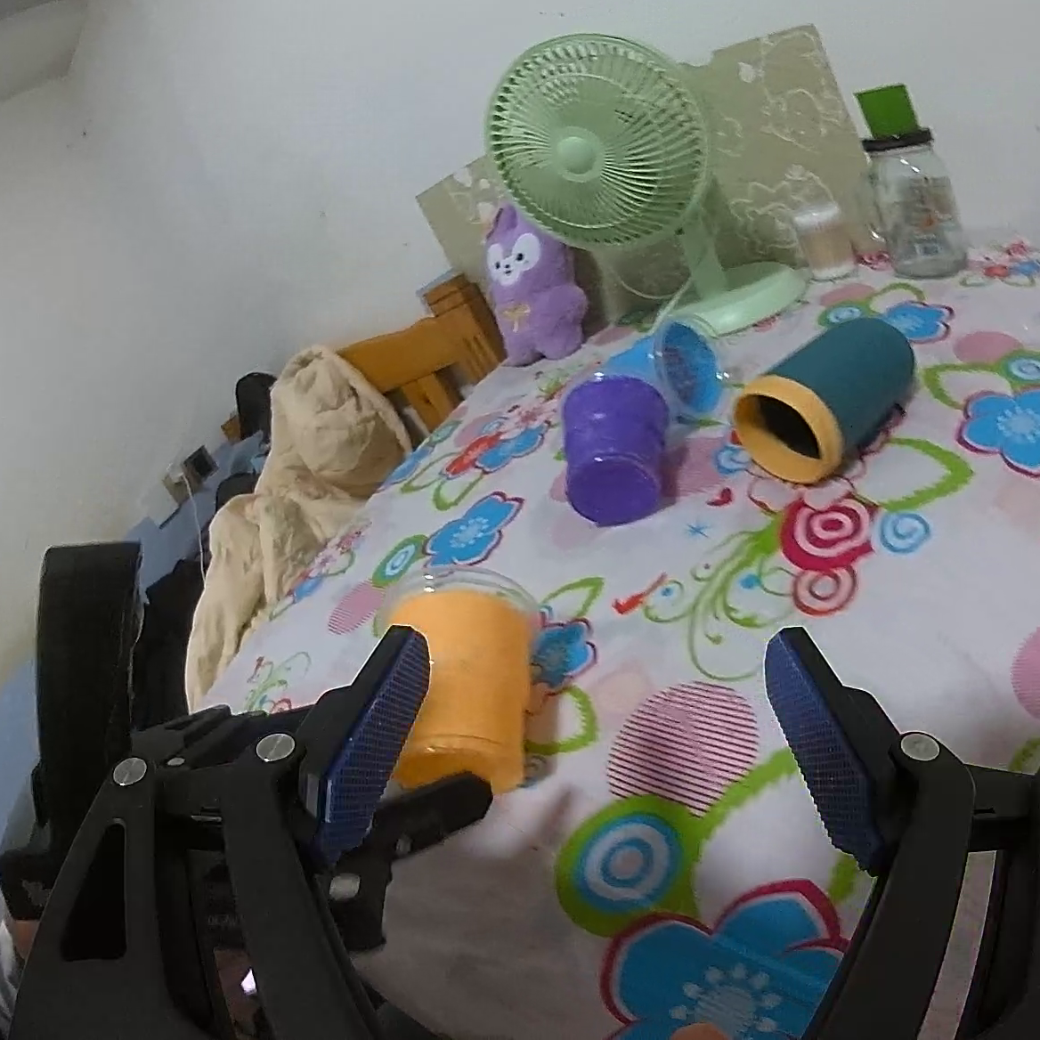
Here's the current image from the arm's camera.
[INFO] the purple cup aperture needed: 2.3 in
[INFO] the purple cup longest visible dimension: 3.6 in
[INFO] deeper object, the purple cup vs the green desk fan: the green desk fan
